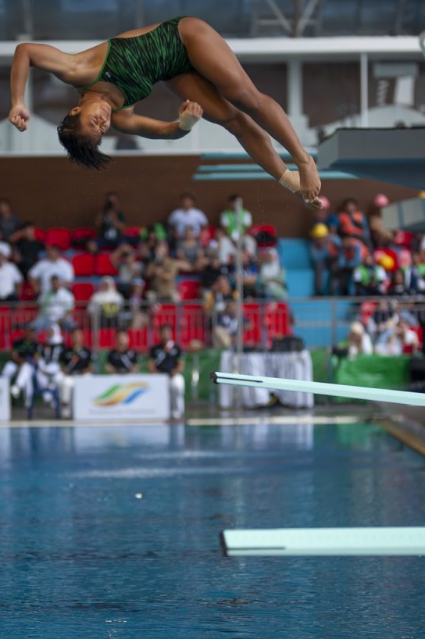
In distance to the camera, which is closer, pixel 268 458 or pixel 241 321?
pixel 268 458

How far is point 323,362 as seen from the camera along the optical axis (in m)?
19.6

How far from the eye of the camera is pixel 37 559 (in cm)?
910

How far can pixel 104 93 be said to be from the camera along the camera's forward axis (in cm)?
552

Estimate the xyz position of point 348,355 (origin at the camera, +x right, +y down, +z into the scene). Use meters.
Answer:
(2.19, 0.59, 19.35)

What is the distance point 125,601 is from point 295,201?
13822mm

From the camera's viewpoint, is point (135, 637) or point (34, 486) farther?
point (34, 486)

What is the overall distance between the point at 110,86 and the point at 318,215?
15.2 metres

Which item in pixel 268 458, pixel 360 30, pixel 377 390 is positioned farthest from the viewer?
pixel 360 30

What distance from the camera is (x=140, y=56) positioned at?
5.45 m

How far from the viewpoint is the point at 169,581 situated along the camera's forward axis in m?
8.31

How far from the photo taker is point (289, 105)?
73.9 feet

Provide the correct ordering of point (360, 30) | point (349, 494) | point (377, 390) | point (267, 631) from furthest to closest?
point (360, 30) > point (349, 494) > point (267, 631) > point (377, 390)

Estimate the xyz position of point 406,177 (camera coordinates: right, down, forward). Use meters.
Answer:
(1.84, -1.35, 11.36)

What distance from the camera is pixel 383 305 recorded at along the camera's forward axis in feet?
65.1

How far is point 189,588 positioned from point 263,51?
15463 millimetres

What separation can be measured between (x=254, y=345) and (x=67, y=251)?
12.2 ft

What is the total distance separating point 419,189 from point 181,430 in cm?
722

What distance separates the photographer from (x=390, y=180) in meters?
11.4

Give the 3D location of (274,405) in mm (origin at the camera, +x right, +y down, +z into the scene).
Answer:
(1045, 1453, 20095)

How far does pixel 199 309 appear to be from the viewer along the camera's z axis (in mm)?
19922

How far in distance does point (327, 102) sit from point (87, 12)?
5743mm

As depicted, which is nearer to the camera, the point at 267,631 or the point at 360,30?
the point at 267,631
